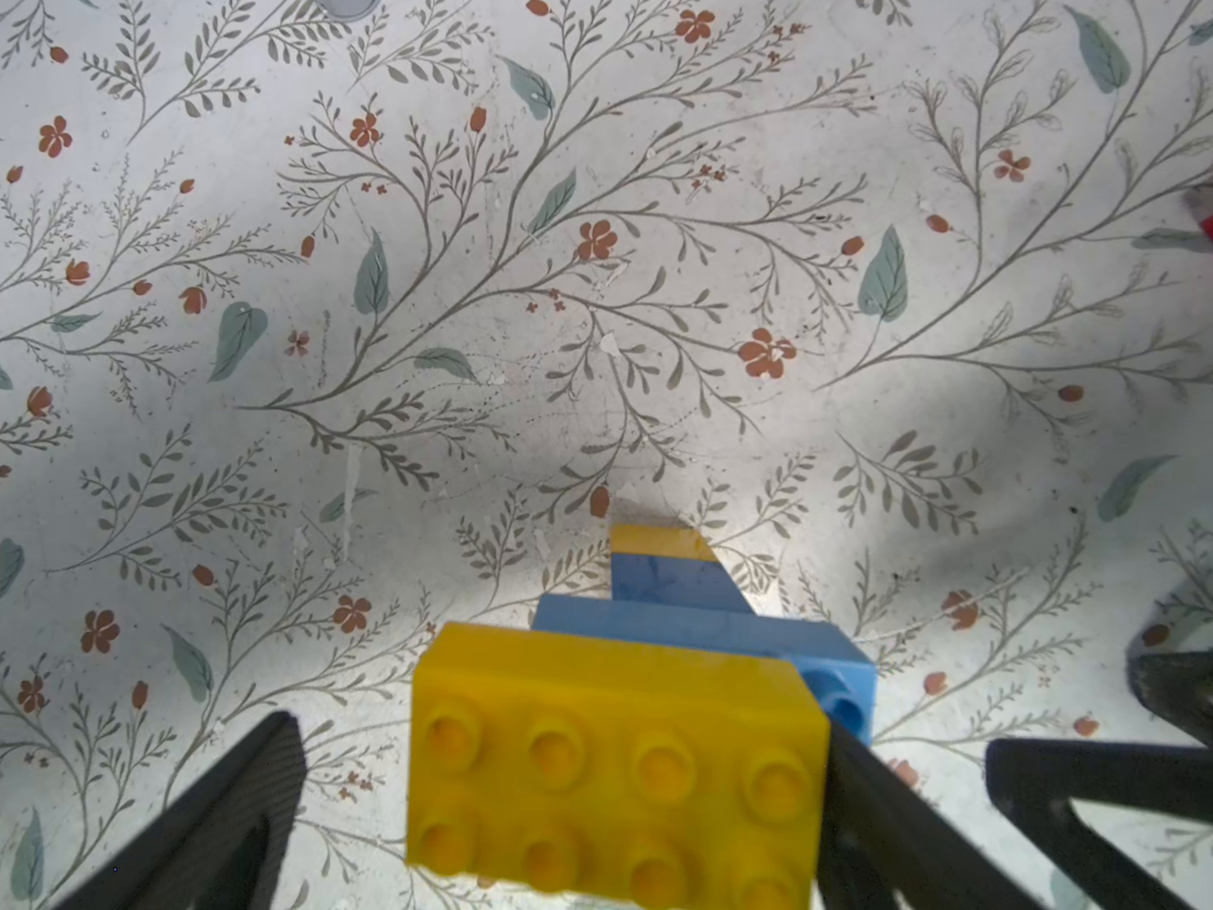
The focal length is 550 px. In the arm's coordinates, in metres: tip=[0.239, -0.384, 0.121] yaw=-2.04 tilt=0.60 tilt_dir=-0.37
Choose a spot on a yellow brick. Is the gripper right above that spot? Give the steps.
Yellow brick: pixel (606, 795)
Spot straight below the gripper: (543, 737)
Offset right in the image ≈ 0.010 m
Offset up in the image ≈ -0.002 m
Image right, in the arm's axes = (cos(yaw), sin(yaw)) = (cos(-2.04), sin(-2.04)) = (-0.452, -0.892)
Image up, in the arm's axes = (-sin(yaw), cos(yaw)) = (0.892, -0.452)
Move = offset right × image right + offset up × image up = 0.010 × (-0.452, -0.892) + (-0.002) × (0.892, -0.452) = (-0.006, -0.008) m
New position = tip + move = (0.239, -0.384) + (-0.006, -0.008) = (0.233, -0.392) m
Distance to move = √((-0.006)² + (-0.008)²) = 0.010 m
Lined up (within 0.02 m)? 0.010 < 0.02, so yes
